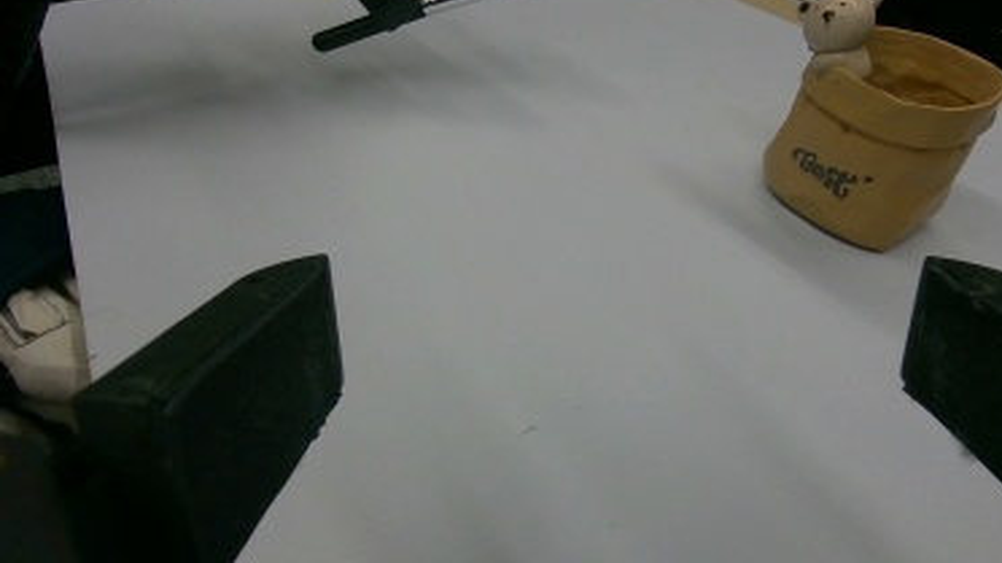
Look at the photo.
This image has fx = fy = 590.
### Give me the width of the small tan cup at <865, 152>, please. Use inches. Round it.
3 in

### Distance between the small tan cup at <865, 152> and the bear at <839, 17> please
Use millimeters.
56 mm

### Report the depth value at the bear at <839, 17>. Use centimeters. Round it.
23 cm

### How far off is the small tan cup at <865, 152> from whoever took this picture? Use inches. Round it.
10 in

